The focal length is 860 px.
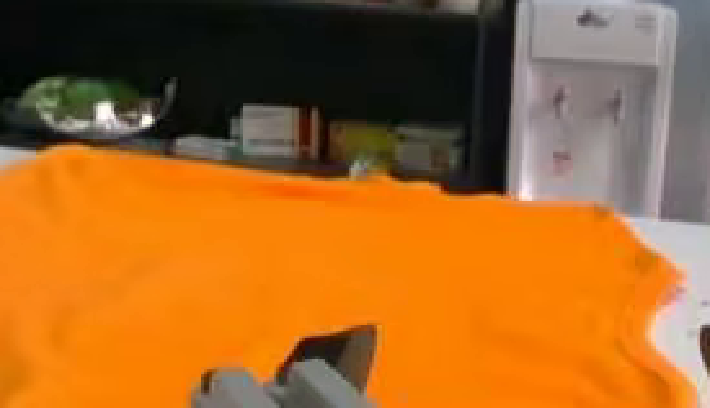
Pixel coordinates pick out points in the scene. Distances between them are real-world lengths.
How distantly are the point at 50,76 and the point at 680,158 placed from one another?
1565mm

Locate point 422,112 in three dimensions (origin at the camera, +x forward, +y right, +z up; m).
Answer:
(1.961, 0.157, 0.211)

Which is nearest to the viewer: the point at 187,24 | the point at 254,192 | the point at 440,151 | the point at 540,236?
the point at 540,236

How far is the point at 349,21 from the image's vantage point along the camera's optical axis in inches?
77.08

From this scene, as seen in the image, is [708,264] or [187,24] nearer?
[708,264]

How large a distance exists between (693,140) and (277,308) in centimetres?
153.9

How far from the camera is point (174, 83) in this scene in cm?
216.9

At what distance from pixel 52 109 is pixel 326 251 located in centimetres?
161.5

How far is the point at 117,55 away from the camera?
7.221ft

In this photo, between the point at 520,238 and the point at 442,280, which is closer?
the point at 442,280

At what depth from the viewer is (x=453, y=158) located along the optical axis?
74.89 inches

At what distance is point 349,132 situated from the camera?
199.1 centimetres

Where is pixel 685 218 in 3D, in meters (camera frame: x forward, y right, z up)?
(1.872, 0.755, -0.035)

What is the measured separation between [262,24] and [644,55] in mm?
944

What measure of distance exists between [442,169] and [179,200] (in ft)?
4.122

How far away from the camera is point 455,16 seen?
163.7 centimetres

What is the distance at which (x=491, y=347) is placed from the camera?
1.540ft

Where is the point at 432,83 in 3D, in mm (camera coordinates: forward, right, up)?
(1933, 179, 273)

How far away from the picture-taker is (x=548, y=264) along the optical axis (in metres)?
0.572

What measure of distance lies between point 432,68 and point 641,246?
137.0cm

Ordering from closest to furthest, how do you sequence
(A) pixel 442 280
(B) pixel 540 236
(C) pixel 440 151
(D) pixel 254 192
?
(A) pixel 442 280 → (B) pixel 540 236 → (D) pixel 254 192 → (C) pixel 440 151

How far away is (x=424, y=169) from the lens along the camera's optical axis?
6.281 feet
